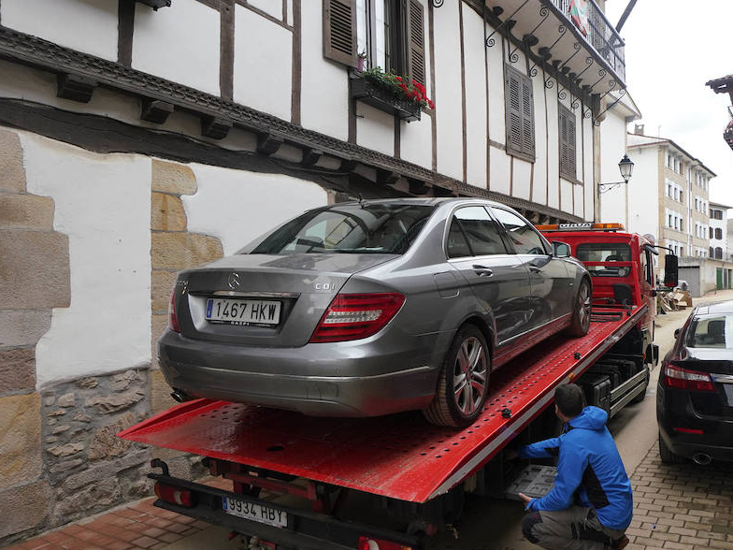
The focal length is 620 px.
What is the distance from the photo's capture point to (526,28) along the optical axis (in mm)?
12188

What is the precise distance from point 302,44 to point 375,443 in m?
5.15

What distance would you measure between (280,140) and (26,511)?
391 centimetres

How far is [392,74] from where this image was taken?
815 centimetres

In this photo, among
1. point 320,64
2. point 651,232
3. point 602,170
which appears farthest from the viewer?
point 651,232

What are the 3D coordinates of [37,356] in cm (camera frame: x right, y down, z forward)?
(-229, 58, 488)

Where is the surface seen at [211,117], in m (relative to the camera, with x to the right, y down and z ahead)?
(-1.38, -1.46, 6.02)

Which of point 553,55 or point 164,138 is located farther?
point 553,55

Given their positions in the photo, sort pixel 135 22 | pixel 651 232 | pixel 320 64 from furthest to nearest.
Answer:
pixel 651 232 → pixel 320 64 → pixel 135 22

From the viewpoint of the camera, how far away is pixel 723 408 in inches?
170

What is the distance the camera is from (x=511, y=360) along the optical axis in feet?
17.0

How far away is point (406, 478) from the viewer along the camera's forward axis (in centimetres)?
306

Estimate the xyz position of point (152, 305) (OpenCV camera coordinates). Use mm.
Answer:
(-1765, 256, 5649)

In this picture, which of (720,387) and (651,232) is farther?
(651,232)

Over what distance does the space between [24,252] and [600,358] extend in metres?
5.50

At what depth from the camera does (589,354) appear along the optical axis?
552 cm

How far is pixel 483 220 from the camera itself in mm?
4717

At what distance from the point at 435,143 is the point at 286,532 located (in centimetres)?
725

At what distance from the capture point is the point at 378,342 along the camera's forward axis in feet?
10.4

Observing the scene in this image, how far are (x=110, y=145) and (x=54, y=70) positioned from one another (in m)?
0.69

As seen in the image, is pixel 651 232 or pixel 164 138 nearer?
pixel 164 138

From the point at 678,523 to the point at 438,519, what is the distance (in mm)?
2241

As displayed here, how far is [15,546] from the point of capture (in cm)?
470
